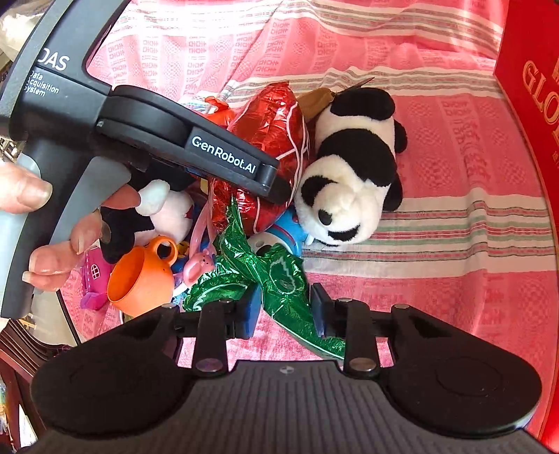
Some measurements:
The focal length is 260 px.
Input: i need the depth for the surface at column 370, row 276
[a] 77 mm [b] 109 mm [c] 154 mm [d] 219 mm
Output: d
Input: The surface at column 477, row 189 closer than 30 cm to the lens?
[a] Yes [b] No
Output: a
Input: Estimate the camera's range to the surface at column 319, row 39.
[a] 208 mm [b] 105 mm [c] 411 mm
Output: c
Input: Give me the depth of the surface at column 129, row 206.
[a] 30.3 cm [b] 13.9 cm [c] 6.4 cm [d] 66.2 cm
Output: b
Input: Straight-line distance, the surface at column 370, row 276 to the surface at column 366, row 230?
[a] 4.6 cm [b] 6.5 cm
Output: a
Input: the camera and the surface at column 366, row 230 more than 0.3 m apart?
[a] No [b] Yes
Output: a
